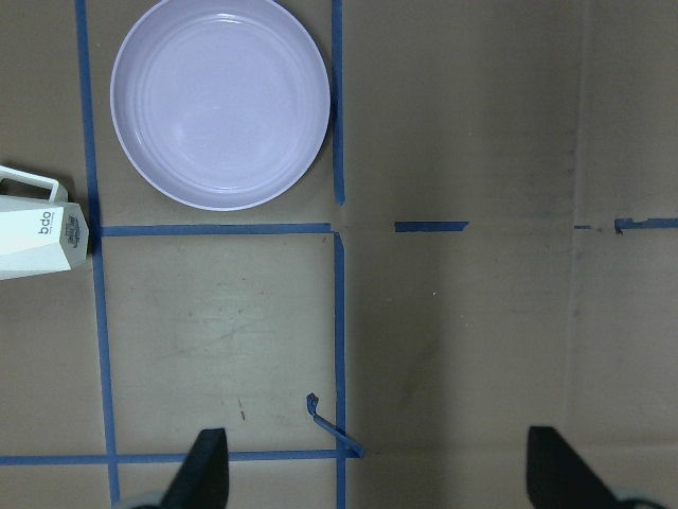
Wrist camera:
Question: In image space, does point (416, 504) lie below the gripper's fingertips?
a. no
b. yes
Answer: b

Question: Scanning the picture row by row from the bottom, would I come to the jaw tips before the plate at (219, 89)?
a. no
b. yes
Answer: b

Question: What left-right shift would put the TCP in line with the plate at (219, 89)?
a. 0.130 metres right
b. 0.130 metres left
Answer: b

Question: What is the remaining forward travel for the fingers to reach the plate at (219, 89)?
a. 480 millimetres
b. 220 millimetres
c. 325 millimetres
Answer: c

